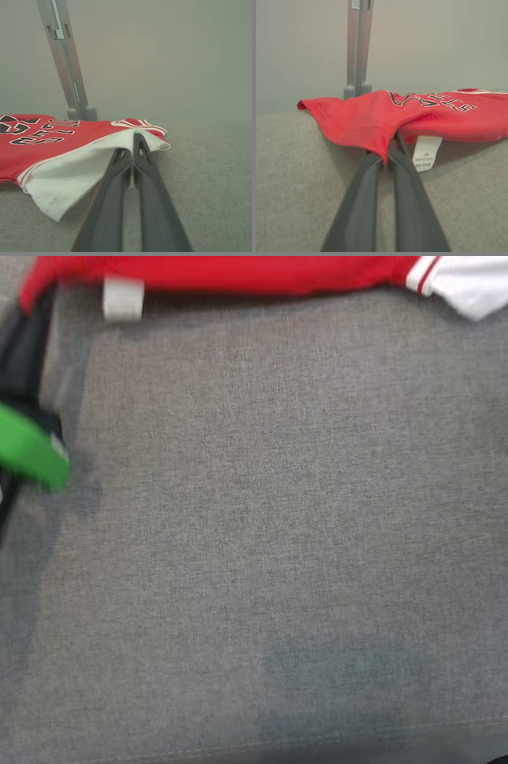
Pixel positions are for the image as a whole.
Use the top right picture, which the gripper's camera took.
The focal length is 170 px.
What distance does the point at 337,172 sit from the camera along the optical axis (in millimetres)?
179

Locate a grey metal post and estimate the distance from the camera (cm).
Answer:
(359, 46), 50.6 cm

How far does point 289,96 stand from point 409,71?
428 millimetres

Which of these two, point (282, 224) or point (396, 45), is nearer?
point (282, 224)

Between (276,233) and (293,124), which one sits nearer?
(276,233)

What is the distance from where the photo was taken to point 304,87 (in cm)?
51.9

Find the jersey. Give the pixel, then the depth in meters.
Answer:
(453, 115), 0.189 meters

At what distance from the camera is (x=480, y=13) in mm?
586

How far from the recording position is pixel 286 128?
22.6 cm

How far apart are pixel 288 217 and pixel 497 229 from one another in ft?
0.607

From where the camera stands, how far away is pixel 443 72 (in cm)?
70.8

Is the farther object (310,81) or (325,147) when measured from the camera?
(310,81)

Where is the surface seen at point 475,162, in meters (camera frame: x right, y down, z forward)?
(0.117, 0.046, 0.214)

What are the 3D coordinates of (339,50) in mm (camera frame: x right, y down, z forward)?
(-123, -221, 489)

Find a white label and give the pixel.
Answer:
(425, 152)

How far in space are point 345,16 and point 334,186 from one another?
1.455ft

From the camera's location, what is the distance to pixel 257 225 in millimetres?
132

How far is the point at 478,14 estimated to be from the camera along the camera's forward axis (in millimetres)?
585

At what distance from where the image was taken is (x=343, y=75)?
54.1 cm

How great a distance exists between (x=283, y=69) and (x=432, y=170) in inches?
18.72
